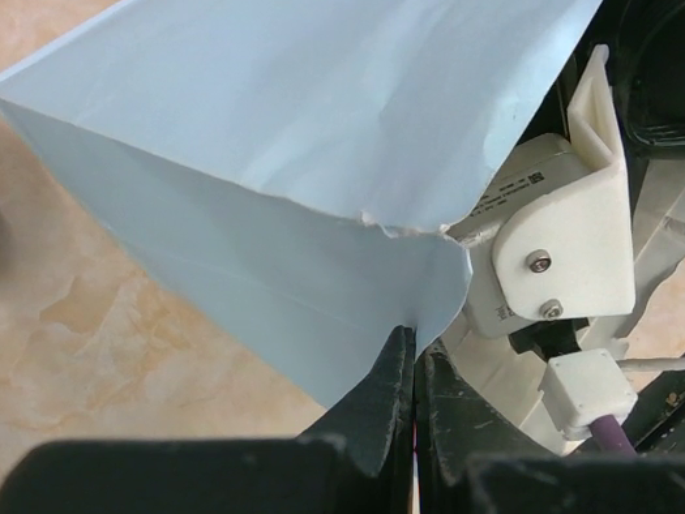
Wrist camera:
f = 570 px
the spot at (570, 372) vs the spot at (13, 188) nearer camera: The spot at (570, 372).
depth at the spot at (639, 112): 16cm.
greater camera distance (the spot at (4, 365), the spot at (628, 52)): The spot at (4, 365).
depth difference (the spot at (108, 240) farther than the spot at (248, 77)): 19cm.
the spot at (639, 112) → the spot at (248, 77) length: 12cm.
